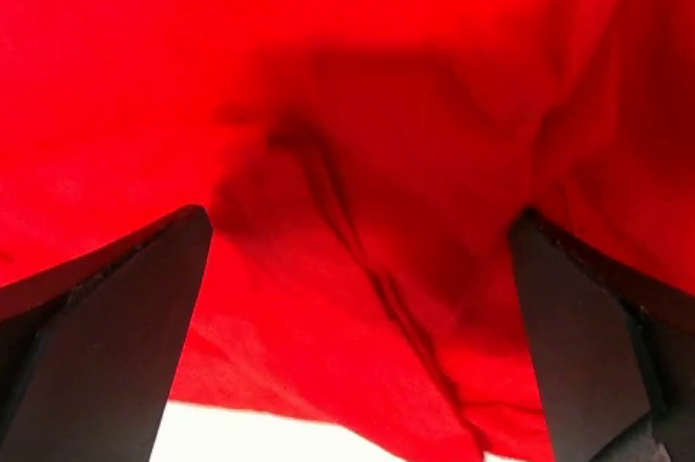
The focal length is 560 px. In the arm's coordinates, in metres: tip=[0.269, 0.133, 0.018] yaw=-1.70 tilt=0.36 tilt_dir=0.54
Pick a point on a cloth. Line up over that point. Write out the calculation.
Cloth: pixel (397, 93)
Going straight down, the gripper lands at: (364, 207)
Error right in the image ≈ 0.008 m
Error up in the image ≈ 0.035 m
Image right, in the arm's axes = (cos(yaw), sin(yaw)) = (cos(-1.70), sin(-1.70)) = (-0.129, -0.992)
Image up, in the arm's axes = (-sin(yaw), cos(yaw)) = (0.992, -0.129)
Move = error right · image right + error up · image up = 0.008 · (-0.129, -0.992) + 0.035 · (0.992, -0.129) = (0.034, -0.012) m
New position = tip + move = (0.269, 0.133) + (0.034, -0.012) = (0.303, 0.121) m
Distance to move = √(0.034² + (-0.012)²) = 0.036 m
Lined up before the move (within 0.02 m)? 0.036 ≥ 0.02, so no
